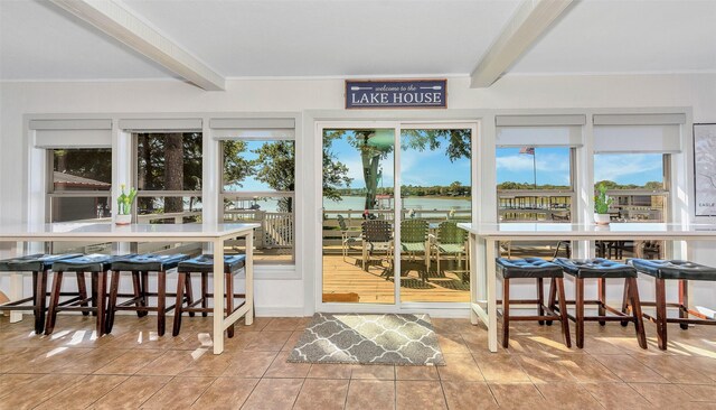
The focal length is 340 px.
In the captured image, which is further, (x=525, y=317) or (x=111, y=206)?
(x=111, y=206)

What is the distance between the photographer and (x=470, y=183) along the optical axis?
3633 millimetres

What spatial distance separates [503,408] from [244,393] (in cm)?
155

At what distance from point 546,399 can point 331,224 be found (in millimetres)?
2379

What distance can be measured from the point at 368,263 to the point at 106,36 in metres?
3.15

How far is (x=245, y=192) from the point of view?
3719 mm

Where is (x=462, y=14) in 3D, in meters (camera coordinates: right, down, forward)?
(0.75, -1.36, 2.41)

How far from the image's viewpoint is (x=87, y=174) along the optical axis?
12.4 feet

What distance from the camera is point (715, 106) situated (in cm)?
341

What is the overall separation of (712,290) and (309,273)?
403 centimetres

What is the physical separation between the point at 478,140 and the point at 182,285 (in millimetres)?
3163

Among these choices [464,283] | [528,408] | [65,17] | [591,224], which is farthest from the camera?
[464,283]

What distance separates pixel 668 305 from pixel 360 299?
281 centimetres

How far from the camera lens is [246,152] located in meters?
3.74

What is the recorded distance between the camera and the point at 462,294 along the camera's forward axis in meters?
3.74

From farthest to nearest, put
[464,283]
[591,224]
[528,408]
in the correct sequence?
1. [464,283]
2. [591,224]
3. [528,408]

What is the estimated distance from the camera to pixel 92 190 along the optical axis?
148 inches

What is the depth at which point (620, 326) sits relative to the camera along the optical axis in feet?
10.3

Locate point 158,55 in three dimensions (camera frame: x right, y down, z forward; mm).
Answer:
(-1610, -1204, 2727)

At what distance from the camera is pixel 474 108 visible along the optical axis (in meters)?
3.49

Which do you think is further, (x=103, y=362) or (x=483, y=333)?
(x=483, y=333)

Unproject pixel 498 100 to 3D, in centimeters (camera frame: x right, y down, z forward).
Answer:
(145, -108, 348)

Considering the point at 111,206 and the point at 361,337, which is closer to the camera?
the point at 361,337
